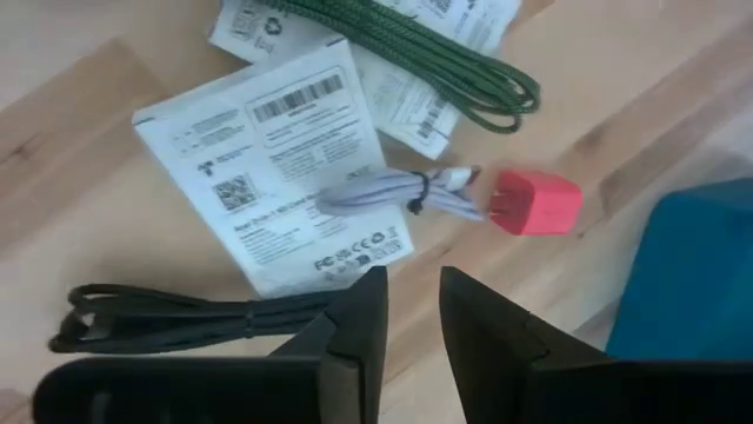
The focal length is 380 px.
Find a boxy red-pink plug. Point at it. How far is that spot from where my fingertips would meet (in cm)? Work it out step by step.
Where the fingertips would meet: pixel (415, 279), depth ~ 10.9 cm
Boxy red-pink plug: pixel (535, 203), depth ~ 21.0 cm
Ahead = object depth - fingertip depth = 21.0 - 10.9 = 10.1 cm
Right of the fingertips ~ 7.6 cm
Down from the fingertips ~ -2.5 cm
Distance = sqrt(ahead**2 + right**2 + down**2) = sqrt(10.1**2 + 7.6**2 + (-2.5)**2) = 12.9 cm
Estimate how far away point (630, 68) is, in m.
0.238
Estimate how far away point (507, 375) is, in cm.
6.4
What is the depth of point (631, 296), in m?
0.333
